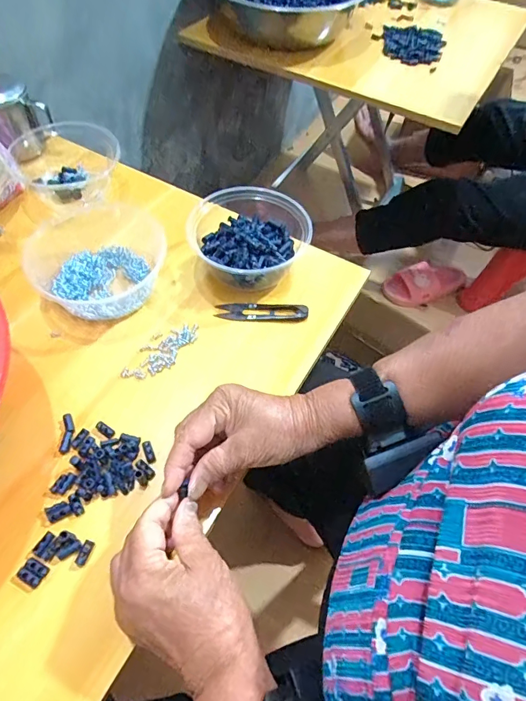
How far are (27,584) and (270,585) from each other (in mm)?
552

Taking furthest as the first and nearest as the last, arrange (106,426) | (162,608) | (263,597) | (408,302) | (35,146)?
(408,302) → (263,597) → (35,146) → (106,426) → (162,608)

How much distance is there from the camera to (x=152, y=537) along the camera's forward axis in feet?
0.992

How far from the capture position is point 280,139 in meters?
1.363

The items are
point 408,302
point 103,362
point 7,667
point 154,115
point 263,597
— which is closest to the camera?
point 7,667

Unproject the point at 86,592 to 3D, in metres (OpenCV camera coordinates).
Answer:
(-0.137, 0.187, 0.331)

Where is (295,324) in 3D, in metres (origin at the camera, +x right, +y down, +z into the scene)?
(0.036, -0.029, 0.472)

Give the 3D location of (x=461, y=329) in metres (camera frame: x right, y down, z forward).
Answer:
(0.150, -0.016, 0.323)

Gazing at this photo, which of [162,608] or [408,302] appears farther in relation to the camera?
[408,302]

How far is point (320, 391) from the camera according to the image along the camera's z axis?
0.353 m

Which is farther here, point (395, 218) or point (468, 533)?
point (395, 218)

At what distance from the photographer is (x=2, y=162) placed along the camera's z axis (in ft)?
1.695

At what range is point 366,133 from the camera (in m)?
1.292

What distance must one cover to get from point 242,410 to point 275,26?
0.744m

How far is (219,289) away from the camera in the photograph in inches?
19.65

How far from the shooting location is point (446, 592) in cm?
20.1

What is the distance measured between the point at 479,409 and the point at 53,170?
0.609m

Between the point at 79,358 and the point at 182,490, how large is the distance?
19.8 centimetres

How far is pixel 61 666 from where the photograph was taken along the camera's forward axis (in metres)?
0.304

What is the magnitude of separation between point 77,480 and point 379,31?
0.996 metres

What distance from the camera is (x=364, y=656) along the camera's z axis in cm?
25.3

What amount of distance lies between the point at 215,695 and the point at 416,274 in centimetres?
107.1

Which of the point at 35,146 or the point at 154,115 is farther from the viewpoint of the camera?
the point at 154,115
